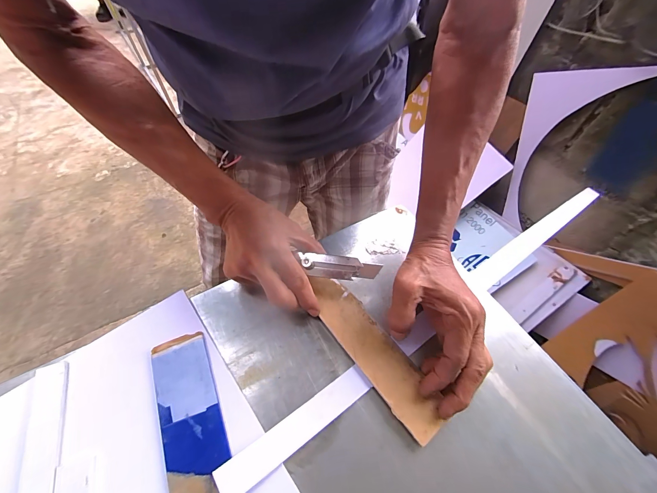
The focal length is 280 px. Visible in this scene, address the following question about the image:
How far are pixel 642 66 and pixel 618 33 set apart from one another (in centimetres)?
8.8

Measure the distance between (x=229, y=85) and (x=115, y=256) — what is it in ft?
4.23

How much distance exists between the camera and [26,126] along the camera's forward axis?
173.9cm

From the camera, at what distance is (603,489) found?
0.24 meters

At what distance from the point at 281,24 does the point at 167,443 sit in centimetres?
35.8

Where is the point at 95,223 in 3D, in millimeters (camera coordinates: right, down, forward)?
(-1090, -106, 1327)

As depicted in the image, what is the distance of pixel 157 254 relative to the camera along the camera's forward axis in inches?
48.38

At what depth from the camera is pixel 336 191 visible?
0.50m

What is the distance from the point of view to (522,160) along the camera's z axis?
0.87m

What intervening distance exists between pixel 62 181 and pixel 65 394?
168.0 centimetres

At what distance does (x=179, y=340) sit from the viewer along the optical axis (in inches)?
11.65

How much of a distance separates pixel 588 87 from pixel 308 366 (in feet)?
3.05

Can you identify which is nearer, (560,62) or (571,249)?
(560,62)

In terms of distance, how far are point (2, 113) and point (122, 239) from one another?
1520 millimetres

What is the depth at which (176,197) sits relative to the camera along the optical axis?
1404mm

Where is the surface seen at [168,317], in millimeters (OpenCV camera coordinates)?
(-175, 78, 310)

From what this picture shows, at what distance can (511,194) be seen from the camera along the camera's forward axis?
94.8 cm

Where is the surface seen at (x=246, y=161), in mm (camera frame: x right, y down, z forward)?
(-124, -129, 430)

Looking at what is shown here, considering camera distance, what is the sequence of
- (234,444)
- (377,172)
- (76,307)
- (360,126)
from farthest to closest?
(76,307) > (377,172) > (360,126) > (234,444)

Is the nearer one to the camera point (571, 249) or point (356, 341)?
point (356, 341)

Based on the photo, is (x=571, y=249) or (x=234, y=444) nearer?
(x=234, y=444)

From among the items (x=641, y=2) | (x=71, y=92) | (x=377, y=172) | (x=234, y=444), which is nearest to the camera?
(x=234, y=444)

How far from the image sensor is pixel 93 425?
254 mm
